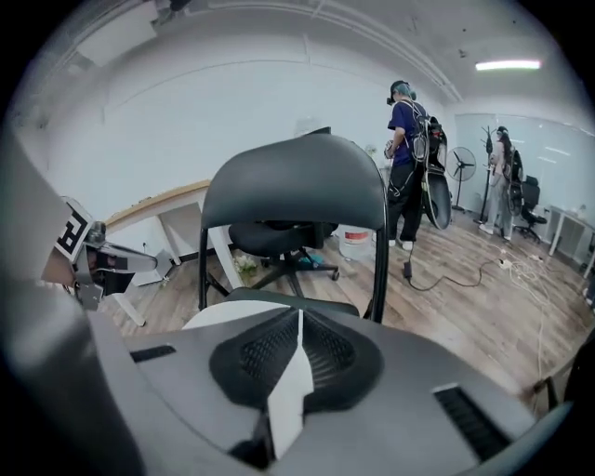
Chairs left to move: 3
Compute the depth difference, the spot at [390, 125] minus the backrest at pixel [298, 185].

0.560 metres

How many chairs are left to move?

3 chairs

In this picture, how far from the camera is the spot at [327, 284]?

0.930 metres

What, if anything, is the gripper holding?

Nothing

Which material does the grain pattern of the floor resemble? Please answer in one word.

Wood

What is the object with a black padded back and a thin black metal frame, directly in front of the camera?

A folding chair

